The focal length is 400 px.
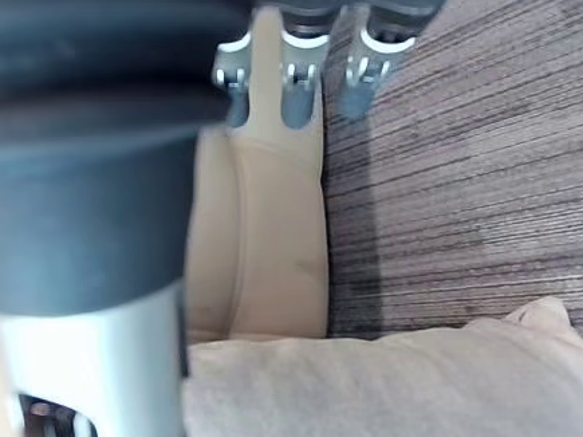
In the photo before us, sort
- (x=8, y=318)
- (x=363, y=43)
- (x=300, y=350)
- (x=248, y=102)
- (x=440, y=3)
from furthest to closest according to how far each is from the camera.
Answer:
(x=300, y=350)
(x=248, y=102)
(x=363, y=43)
(x=440, y=3)
(x=8, y=318)

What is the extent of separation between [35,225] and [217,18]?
41 millimetres

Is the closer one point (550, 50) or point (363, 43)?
point (363, 43)

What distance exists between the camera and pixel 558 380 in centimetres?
33.3

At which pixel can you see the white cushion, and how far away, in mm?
[408,428], 247 mm

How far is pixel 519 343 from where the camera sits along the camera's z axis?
0.35 m

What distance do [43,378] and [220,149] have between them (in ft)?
1.21

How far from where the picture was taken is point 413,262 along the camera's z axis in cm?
48.7

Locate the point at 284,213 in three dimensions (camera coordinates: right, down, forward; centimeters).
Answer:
(-0.9, -0.6, 47.5)

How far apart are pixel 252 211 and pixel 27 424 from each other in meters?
0.37

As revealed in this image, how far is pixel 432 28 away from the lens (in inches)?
21.23

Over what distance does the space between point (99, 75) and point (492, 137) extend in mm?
485

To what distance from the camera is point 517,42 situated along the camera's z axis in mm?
473

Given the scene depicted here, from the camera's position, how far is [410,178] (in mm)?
512

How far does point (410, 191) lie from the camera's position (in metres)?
0.51

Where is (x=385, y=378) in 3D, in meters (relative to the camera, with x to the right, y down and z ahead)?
(0.059, 0.103, 0.270)

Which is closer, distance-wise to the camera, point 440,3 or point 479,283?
point 440,3

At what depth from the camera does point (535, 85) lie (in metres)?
0.45
